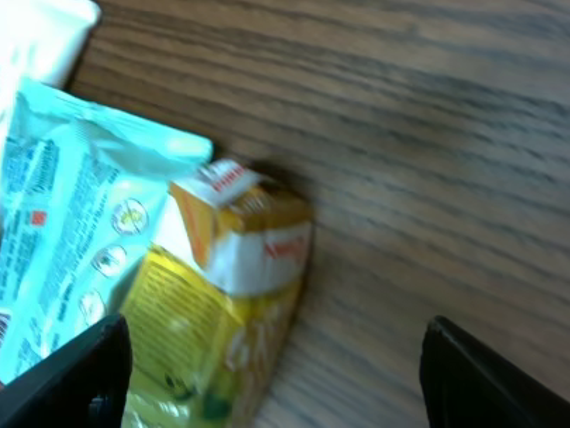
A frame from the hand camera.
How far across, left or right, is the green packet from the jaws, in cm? Left by 6.5 cm.
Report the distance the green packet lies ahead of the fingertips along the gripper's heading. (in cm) 7.9 cm.
